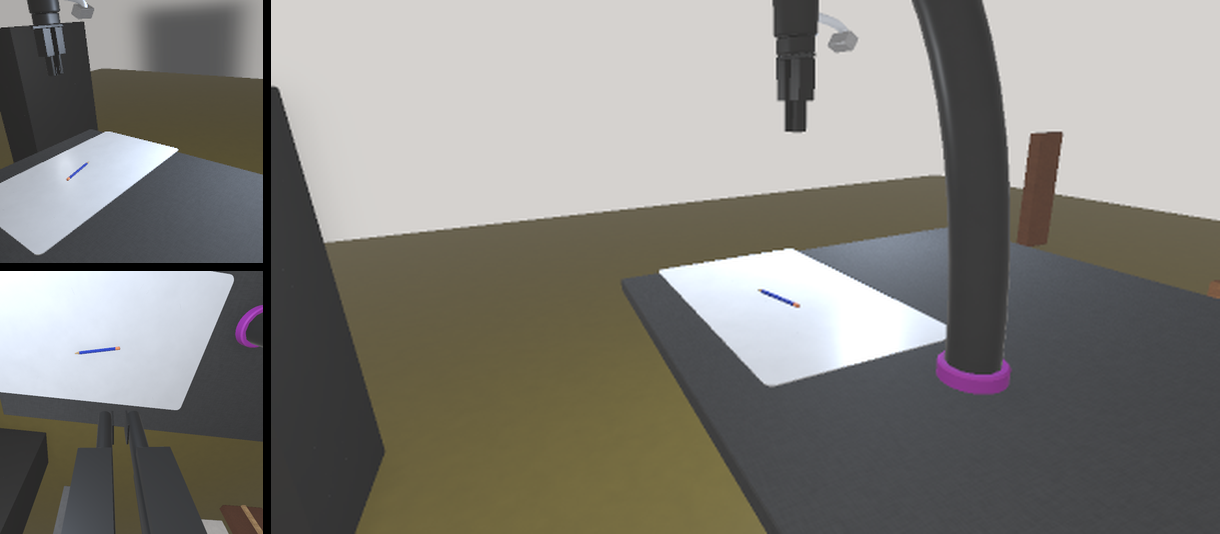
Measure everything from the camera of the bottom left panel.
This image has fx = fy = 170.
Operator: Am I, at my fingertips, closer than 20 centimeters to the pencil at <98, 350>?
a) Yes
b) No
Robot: b
